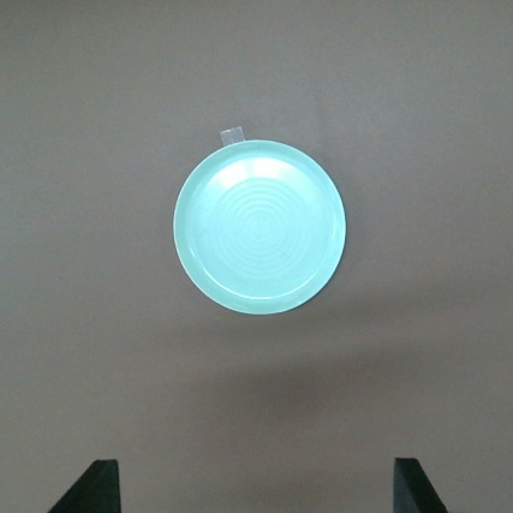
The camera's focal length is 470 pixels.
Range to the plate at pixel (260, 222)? 50.4 cm
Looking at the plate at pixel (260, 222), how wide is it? 18.4 cm
